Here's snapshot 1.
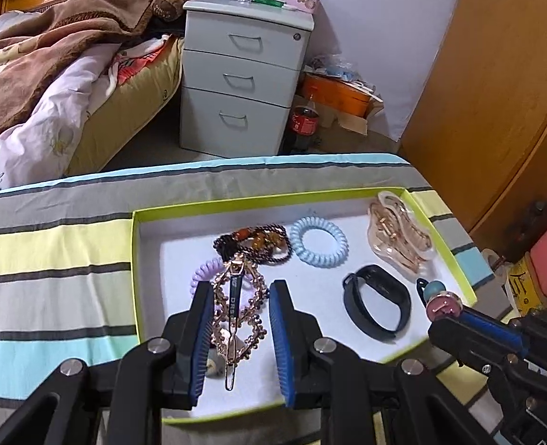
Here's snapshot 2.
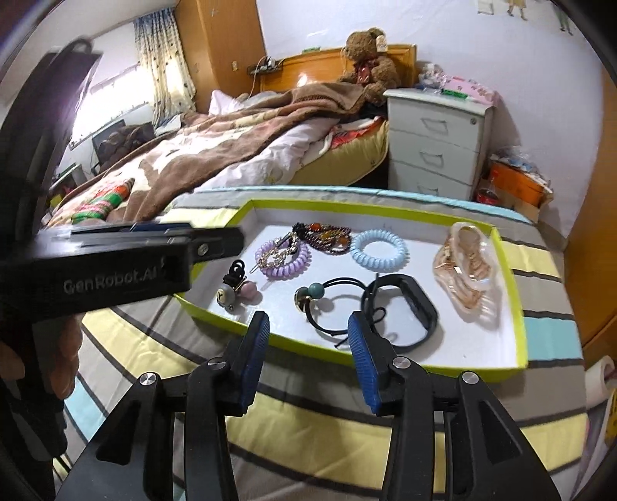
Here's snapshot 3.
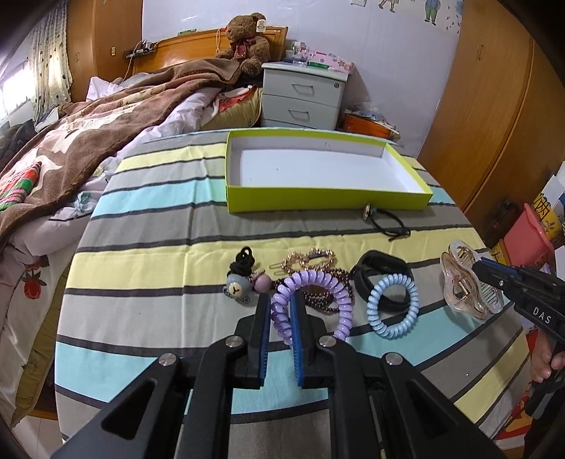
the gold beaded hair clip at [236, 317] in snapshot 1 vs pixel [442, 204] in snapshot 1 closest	The gold beaded hair clip at [236, 317] in snapshot 1
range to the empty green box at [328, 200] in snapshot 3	230 mm
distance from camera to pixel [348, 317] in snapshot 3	131 mm
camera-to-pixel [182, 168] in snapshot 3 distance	273 mm
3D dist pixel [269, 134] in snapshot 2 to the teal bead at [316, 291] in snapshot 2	755 mm
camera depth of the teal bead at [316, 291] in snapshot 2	182 mm
